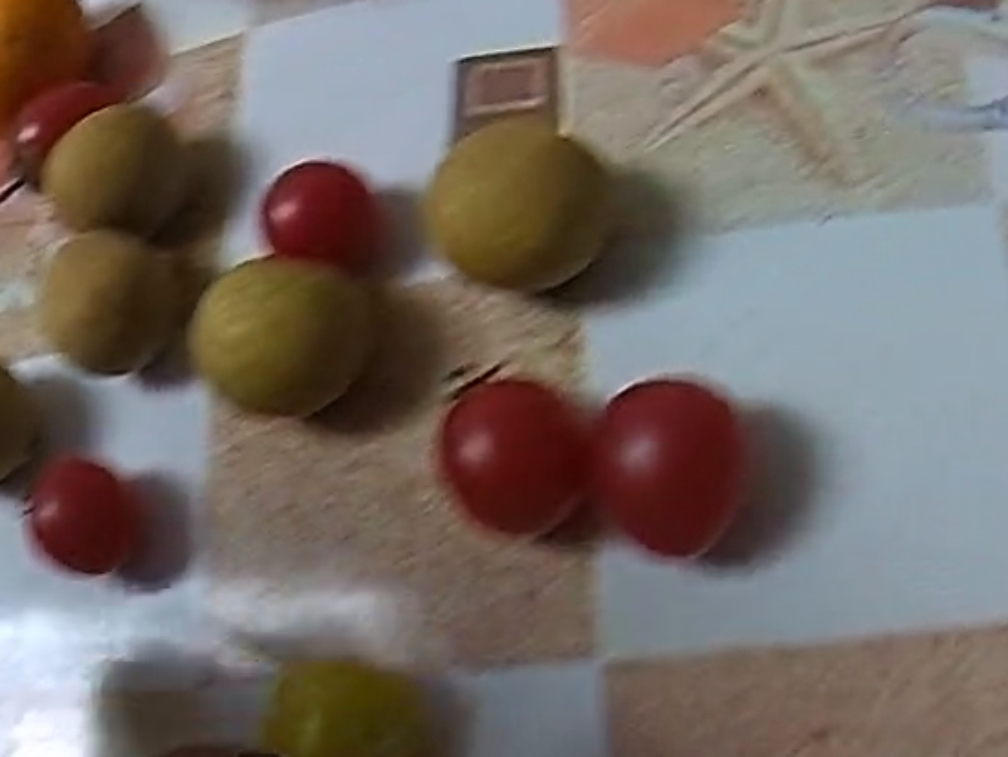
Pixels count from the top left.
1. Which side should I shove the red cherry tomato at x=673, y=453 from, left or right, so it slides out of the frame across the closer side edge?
Left
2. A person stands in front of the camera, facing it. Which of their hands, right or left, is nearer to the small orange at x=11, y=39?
Right
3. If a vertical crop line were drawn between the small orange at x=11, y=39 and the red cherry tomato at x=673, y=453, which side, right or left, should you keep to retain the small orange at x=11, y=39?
Left
